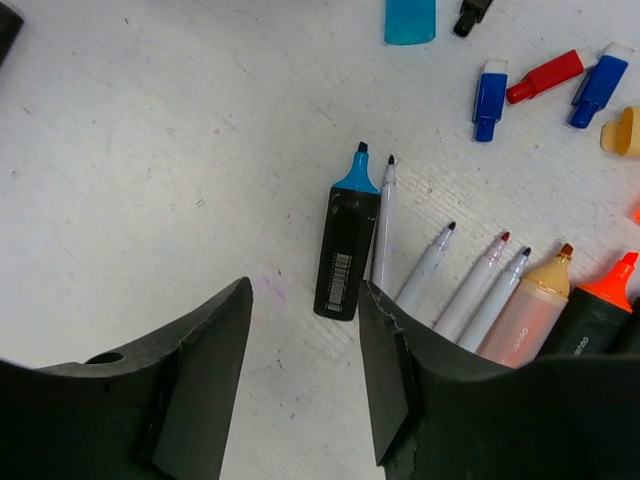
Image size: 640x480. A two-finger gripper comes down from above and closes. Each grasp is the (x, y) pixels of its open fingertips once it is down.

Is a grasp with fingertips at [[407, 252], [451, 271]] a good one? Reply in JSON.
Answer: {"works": true}

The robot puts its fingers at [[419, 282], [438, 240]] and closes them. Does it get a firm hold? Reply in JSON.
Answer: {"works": false, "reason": "too_narrow"}

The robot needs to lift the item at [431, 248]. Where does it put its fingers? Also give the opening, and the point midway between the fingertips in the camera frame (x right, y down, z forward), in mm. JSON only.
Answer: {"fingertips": [[403, 247], [454, 276]], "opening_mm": 32, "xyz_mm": [61, 9, 218]}

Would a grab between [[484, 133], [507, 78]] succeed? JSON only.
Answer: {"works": false, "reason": "too_narrow"}

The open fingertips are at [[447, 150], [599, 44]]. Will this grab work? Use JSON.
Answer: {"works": false, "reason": "blocked"}

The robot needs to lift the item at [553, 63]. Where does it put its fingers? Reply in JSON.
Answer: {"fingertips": [[444, 145], [591, 38]]}

